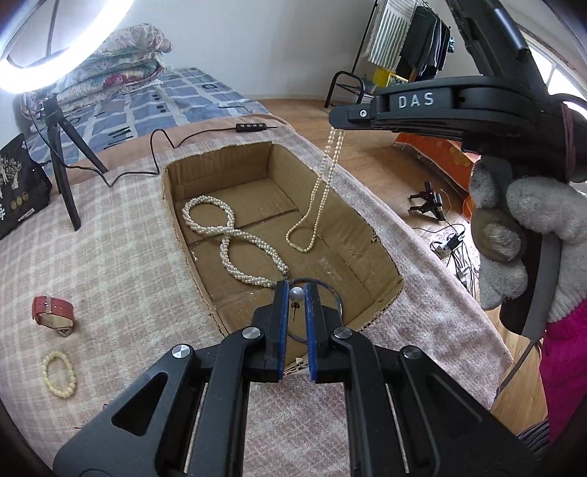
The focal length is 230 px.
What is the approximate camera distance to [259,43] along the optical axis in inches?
45.71

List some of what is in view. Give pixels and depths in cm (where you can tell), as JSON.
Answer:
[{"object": "cardboard box", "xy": [371, 235], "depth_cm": 22.7}, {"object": "pearl stud earring", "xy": [296, 294], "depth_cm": 11.4}, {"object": "red watch", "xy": [51, 310]}, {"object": "cream bead bracelet", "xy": [59, 372]}, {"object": "thick pearl rope", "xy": [228, 235]}, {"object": "thin pearl necklace", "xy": [319, 198]}]

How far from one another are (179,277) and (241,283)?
0.067m

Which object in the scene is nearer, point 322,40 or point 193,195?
point 193,195

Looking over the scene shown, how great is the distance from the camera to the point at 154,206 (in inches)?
10.36

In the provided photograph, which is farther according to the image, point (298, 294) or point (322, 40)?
point (322, 40)

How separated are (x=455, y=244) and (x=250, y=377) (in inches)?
38.66

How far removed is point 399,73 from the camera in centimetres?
165.5

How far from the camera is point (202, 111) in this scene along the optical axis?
520 millimetres

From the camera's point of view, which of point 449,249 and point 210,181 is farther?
point 449,249

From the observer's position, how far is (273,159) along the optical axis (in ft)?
1.029

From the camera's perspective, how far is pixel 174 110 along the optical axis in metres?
0.518

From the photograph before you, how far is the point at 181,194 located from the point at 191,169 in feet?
0.118

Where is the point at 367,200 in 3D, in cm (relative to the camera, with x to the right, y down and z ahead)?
(11.9, -5.0, 35.5)

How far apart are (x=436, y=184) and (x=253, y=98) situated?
1.461 metres

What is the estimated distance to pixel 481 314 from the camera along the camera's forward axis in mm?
243

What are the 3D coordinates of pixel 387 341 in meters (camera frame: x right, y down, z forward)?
(0.100, 0.119, 0.208)

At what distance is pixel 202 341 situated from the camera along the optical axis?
6.85 inches
